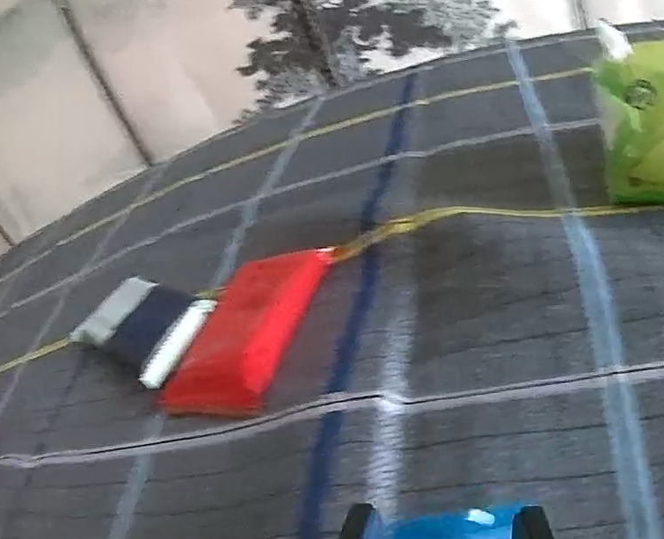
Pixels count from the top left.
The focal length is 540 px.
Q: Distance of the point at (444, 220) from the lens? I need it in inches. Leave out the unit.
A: 9.9
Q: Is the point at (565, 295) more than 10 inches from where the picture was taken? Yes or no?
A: No.
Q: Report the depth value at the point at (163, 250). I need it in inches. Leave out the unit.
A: 16.3
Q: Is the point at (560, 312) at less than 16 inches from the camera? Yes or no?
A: Yes.
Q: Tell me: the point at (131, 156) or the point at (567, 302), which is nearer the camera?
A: point at (567, 302)
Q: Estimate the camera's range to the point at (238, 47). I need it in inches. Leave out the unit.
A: 39.7
